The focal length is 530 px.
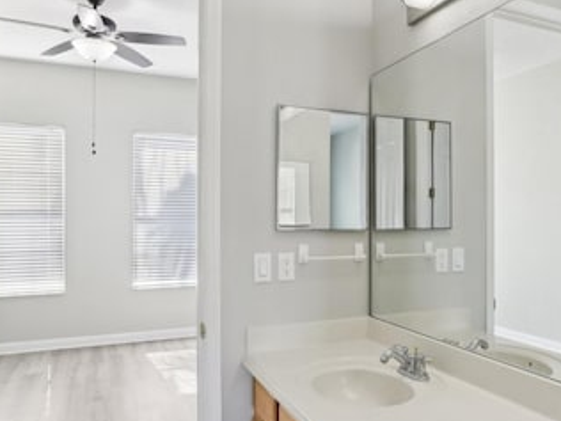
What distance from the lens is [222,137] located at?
6.92 feet

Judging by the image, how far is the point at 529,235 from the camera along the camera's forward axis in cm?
142

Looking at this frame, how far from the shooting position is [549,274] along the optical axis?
1.35m

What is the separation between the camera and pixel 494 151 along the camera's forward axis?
1575 mm

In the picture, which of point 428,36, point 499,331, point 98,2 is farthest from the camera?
point 98,2

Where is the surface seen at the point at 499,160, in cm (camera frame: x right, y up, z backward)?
(68, 15, -155)

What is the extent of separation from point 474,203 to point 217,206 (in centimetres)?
96

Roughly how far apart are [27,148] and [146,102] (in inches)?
47.3

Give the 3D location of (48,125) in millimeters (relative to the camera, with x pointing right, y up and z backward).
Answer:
(-2200, 823, -5749)

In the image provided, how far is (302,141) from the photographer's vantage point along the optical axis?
222cm

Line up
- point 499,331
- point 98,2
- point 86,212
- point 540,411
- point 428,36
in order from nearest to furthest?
point 540,411 < point 499,331 < point 428,36 < point 98,2 < point 86,212

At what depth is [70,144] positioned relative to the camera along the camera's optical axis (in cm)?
581

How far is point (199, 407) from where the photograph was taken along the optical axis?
6.94 ft

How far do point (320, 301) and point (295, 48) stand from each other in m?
1.05

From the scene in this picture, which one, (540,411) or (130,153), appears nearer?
(540,411)

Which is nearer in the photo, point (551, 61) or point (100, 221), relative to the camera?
point (551, 61)

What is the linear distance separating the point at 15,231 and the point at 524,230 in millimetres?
5317

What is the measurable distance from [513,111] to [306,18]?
1079mm

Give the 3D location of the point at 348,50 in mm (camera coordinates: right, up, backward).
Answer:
(307, 692, -2305)

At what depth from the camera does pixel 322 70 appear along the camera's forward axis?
2264mm

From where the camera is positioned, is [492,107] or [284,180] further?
[284,180]

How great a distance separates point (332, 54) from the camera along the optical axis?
7.49 feet

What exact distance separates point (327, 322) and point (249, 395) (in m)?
0.42
